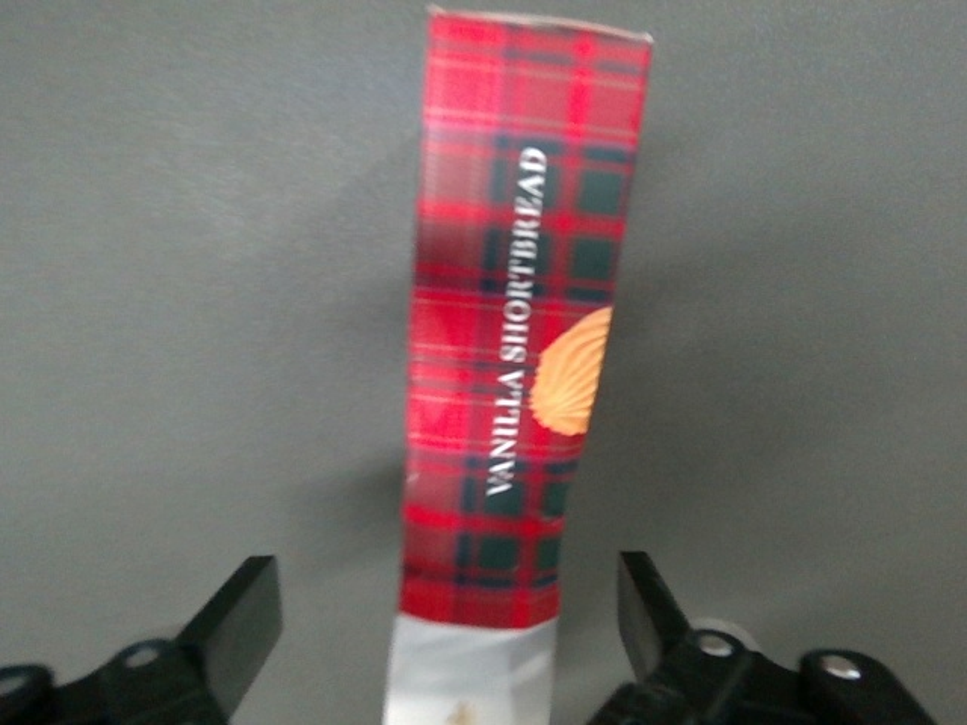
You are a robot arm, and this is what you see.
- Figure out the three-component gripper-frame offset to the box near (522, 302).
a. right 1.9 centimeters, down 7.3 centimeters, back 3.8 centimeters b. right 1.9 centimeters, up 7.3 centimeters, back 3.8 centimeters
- b.
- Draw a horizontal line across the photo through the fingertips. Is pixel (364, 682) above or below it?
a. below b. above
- a.
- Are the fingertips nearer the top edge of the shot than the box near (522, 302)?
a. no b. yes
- a.
